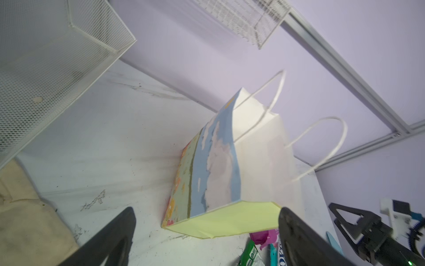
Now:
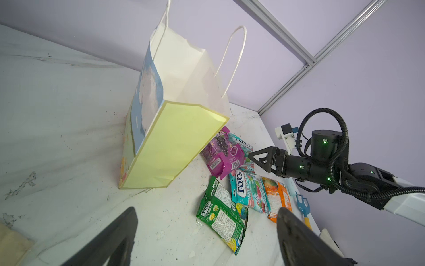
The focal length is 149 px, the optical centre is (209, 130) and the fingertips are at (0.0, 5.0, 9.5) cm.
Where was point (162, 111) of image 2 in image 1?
[233, 204]
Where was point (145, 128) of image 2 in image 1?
[208, 204]
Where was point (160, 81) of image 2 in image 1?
[238, 170]
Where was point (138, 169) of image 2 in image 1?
[186, 224]
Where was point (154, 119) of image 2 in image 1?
[222, 206]
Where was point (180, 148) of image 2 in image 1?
[233, 224]
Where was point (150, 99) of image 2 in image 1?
[222, 180]
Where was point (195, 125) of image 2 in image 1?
[259, 214]
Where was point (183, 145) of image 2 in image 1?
[237, 223]
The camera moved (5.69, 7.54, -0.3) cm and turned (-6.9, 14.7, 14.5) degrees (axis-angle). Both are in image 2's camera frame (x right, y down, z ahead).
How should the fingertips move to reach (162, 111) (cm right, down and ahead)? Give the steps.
Same point in image 1: (233, 204)
Lens distortion: small, but non-square pixels can throw off triangulation
Depth ≈ 18.3 cm
Right of the camera = (x − centre x) × depth / focal length = (162 − 209) × 18.3 / 149 = -5.8 cm
Down from the camera = (y − centre y) × depth / focal length = (111 − 130) × 18.3 / 149 = -2.3 cm
From the fingertips = (right, down, depth) − fingertips = (-5.8, -2.3, 18.3) − (0.0, 5.0, 9.5) = (-5.8, -7.3, 8.8) cm
Between the fingers? no
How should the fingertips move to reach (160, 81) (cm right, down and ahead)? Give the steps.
Same point in image 1: (238, 170)
Lens distortion: small, but non-square pixels can throw off triangulation
Depth ≈ 18.8 cm
Right of the camera ≈ -6.2 cm
Down from the camera ≈ -5.8 cm
From the fingertips = (right, down, depth) − fingertips = (-6.2, -5.8, 18.8) − (0.0, 5.0, 9.5) = (-6.2, -10.8, 9.3) cm
Between the fingers? no
